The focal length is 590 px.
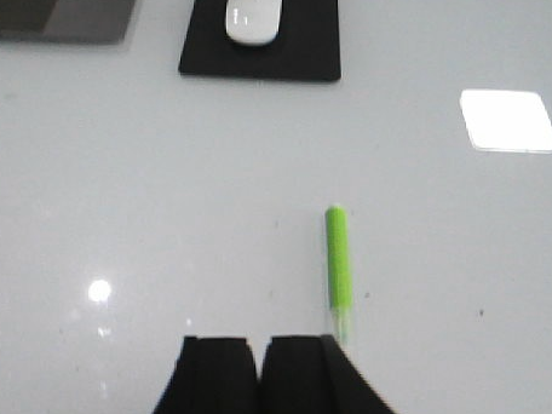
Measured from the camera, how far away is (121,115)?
55.0 cm

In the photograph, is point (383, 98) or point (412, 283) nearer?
point (412, 283)

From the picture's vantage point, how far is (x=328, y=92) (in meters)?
0.584

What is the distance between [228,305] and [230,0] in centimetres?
36.1

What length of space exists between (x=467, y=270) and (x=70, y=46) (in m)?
0.441

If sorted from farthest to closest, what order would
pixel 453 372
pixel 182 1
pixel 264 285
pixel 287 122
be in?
pixel 182 1 > pixel 287 122 > pixel 264 285 > pixel 453 372

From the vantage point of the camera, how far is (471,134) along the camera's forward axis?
554mm

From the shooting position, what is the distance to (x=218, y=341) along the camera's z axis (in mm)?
113

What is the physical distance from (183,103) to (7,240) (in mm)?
204

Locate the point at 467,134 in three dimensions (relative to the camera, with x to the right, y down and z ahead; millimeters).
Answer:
(174, -65, 554)

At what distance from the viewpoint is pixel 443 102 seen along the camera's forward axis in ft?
1.911

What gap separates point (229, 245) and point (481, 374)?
20.0cm

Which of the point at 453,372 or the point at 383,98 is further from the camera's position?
the point at 383,98

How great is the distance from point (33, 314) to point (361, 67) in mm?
390

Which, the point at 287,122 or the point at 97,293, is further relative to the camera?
the point at 287,122

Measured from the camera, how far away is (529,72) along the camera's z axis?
0.617m

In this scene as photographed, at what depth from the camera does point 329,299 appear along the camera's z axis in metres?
0.435

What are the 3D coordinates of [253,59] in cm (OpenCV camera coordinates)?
(-2.3, -14.9, 60.9)

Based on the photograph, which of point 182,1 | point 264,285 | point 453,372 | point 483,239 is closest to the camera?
point 453,372

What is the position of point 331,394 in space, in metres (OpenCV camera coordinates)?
(0.009, 0.031, 0.097)

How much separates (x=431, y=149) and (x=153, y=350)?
11.85 inches

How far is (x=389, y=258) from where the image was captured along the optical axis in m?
0.463

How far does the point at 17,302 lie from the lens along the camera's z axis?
0.420m
